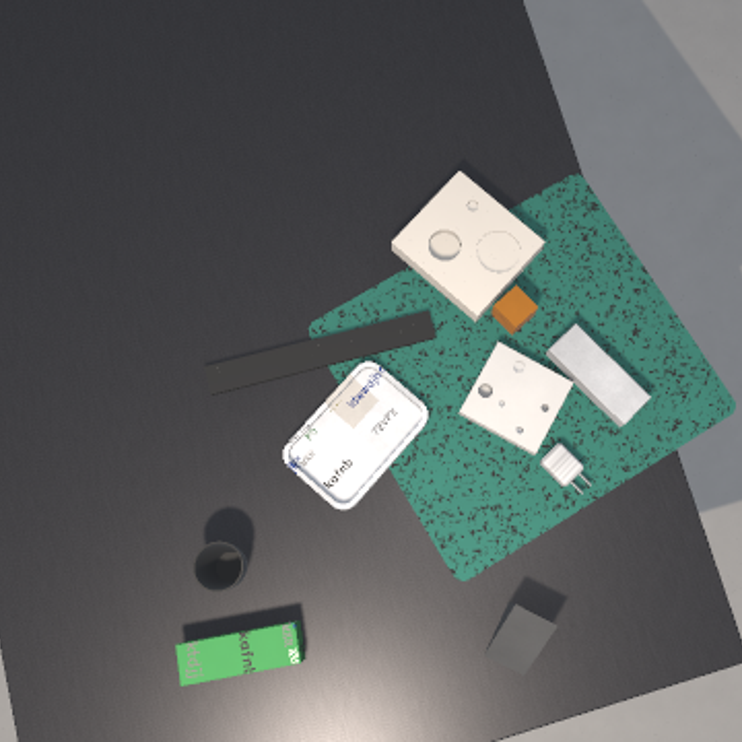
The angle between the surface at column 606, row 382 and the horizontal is 0 degrees.
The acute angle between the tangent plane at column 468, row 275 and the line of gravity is 90 degrees.
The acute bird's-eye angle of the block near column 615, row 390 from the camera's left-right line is 47 degrees.
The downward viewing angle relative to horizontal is 78 degrees.
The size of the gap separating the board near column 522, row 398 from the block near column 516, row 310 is 0.018 metres.
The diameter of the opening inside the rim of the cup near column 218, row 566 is 0.045 metres.
